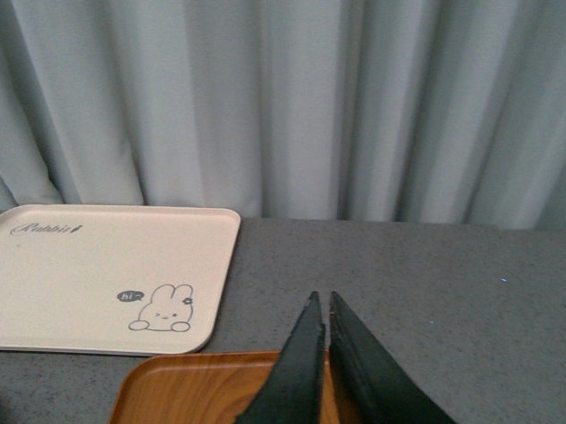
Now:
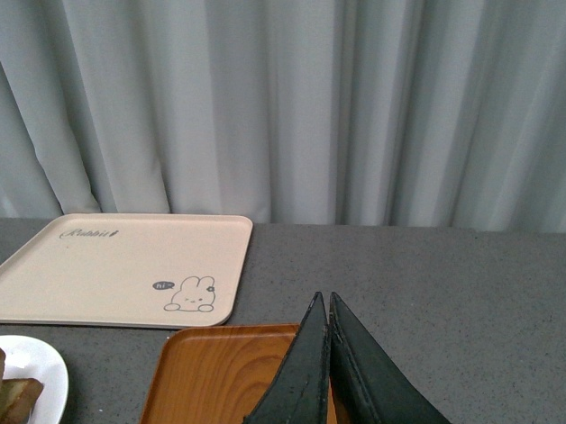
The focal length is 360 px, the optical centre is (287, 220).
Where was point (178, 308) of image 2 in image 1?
[147, 326]
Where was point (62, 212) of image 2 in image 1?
[16, 203]
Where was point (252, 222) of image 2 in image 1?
[240, 217]
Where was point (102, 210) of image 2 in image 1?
[64, 200]
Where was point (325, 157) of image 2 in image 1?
[327, 141]
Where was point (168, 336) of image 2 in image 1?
[130, 366]
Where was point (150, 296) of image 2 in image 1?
[112, 311]
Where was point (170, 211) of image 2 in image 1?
[144, 201]
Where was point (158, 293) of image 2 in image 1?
[123, 307]
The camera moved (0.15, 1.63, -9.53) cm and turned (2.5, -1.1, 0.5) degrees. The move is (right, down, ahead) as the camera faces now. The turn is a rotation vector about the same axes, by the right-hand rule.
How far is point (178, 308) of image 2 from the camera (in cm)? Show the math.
In image 1: (147, 326)
Lens distortion: small
Corrected for the turn = (147, 326) rotated by (-2.5, 1.1, -0.5) degrees = (154, 344)
Parallax in y = 344 − 308 = 36 px
Pixels from centre = 344 − 220 = 124 px
Depth = (focal length × move down − pixels from centre × move ahead) ÷ parallax = (360 × 1.63 − 124 × (-9.53)) ÷ 36 = (586.8 − (-1181.72)) ÷ 36 = 1768.52 ÷ 36 = 49.1 cm
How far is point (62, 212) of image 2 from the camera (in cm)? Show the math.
In image 1: (16, 203)
Lens distortion: small
Corrected for the turn = (16, 203) rotated by (-2.5, 1.1, -0.5) degrees = (27, 221)
Parallax in x = 27 − 62 = -35 px
Pixels from centre = 27 − 287 = -260 px
Depth = (focal length × move right − pixels from centre × move ahead) ÷ parallax = (360 × 0.15 − (-260) × (-9.53)) ÷ (-35) = (54 − 2477.8) ÷ (-35) = -2423.8 ÷ (-35) = 69.3 cm
